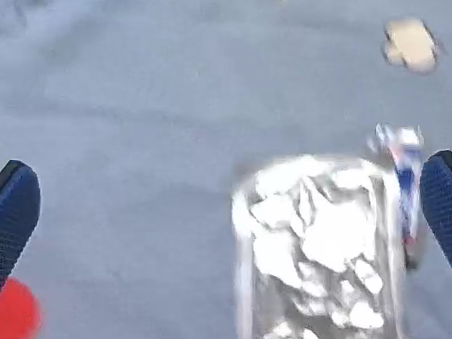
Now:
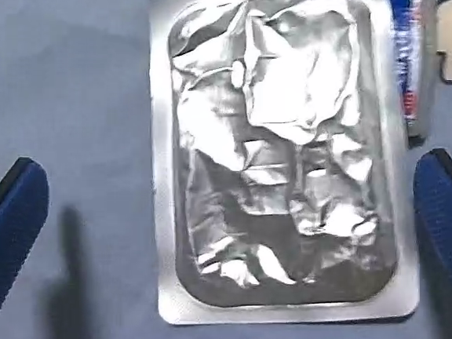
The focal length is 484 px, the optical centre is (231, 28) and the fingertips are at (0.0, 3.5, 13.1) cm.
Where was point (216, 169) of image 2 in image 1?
[281, 284]
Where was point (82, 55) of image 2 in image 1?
[184, 202]
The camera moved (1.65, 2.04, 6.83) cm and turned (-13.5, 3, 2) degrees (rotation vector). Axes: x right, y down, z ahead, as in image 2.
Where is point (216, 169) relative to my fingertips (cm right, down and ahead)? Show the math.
Match in image 1: (281, 284)
Lens distortion: too large to triangulate
Depth ≈ 12.4 cm
Right of the camera = (x - centre x) * depth / focal length = (216 - 231) * 12.4 / 484 = -0.4 cm
Down from the camera = (y - centre y) * depth / focal length = (169 - 28) * 12.4 / 484 = 3.6 cm
From the fingertips = (right, down, depth) - fingertips = (-0.4, 3.6, 12.4) - (0.0, 3.5, 13.1) = (-0.4, 0.1, -0.7) cm
Between the fingers? yes
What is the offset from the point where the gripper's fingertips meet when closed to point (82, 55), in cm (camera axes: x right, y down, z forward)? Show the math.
Match in image 1: (184, 202)
Lens distortion: small
With the camera's turn undone = (184, 202) rotated by (13.5, -3, -2) degrees = (165, 84)
Disparity in x = 165 - 82 = 83 px
Pixels from centre = 165 - 231 = -66 px
Depth = (focal length * move right - pixels from centre * move ahead) / disparity = (484 * 1.65 - (-66) * 6.83) / 83 = (798.6 - (-450.78)) / 83 = 1249.38 / 83 = 15.1 cm
Right of the camera ≈ -4.8 cm
Down from the camera ≈ 0.9 cm
From the fingertips = (right, down, depth) - fingertips = (-4.8, 0.9, 15.1) - (0.0, 3.5, 13.1) = (-4.8, -2.6, 2.0) cm
Between the fingers? no
